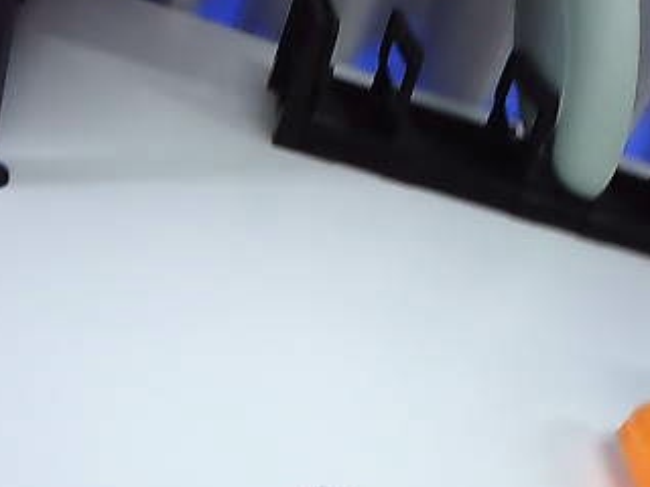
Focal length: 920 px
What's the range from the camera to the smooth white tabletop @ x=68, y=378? I'd estimate 31.5 cm.
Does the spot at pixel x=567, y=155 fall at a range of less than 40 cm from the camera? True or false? False
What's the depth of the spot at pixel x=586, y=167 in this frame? Looks like 59.0 cm.
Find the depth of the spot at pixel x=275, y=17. Close to 79.2 cm.
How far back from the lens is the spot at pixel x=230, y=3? It's about 78.2 cm away.
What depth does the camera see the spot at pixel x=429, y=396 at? It's 38.6 cm away.
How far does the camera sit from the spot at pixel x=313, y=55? It's 56.0 cm away.
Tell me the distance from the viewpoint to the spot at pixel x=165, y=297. It's roughly 38.2 cm from the lens.
